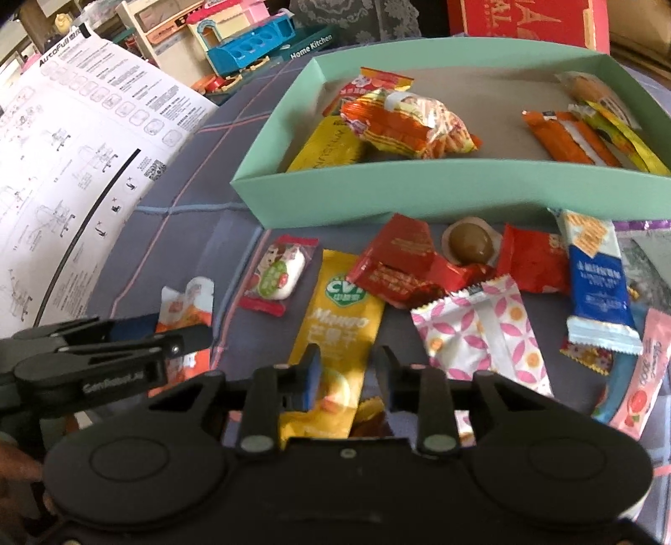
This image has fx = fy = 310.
**What's the as-the-crow-flies distance from the yellow mango packet at <335, 331> to the spot at <282, 110> (inches)?**
8.8 inches

**What distance separates the mint-green box at <419, 192> from the camera (inches)?**
7.5 inches

**Is the spot at <286, 492> set back farther from the camera than the spot at <387, 291>?**
no

**Looking at this photo, what's the depth of the spot at <514, 161> (inches)?**
5.9 inches

